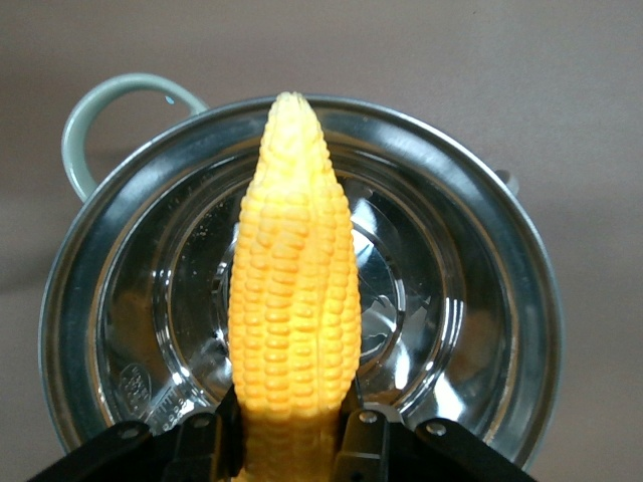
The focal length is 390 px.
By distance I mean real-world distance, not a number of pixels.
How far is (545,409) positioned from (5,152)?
38.7cm

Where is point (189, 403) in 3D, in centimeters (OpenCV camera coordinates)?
(-7.4, 8.8, 21.2)

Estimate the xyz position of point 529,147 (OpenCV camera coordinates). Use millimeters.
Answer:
(156, -72, 293)

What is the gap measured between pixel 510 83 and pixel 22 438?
483 millimetres

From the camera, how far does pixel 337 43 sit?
0.282 metres

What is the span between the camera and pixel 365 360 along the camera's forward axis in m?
0.260

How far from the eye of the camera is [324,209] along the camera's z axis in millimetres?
114

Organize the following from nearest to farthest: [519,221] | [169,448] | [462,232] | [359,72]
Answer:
[169,448] → [519,221] → [462,232] → [359,72]

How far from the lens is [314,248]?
0.372ft

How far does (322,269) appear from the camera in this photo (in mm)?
114

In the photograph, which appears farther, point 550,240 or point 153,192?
point 550,240

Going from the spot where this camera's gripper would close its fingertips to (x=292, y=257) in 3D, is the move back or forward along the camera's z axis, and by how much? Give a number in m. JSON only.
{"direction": "back", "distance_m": 0.051}

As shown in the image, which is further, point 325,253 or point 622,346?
point 622,346

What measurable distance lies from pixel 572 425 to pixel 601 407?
28 millimetres

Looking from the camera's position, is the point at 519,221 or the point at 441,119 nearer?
the point at 519,221

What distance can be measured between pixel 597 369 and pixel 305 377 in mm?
312

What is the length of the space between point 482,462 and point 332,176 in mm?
86

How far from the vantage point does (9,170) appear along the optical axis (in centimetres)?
29.3

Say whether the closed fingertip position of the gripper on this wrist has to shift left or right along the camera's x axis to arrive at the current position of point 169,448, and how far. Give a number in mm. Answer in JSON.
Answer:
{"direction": "left", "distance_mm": 33}

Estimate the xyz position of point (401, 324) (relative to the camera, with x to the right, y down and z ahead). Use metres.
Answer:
(0.051, 0.055, 0.259)

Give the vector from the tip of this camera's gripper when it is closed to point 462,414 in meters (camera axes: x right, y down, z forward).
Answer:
(0.076, 0.021, 0.018)

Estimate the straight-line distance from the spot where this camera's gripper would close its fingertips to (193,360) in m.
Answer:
0.098

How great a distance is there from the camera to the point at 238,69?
0.284 m

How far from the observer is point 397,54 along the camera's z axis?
28.3 cm

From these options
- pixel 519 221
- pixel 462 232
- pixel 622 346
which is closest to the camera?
pixel 519 221

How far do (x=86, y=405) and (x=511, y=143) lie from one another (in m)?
0.311

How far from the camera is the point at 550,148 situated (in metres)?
0.293
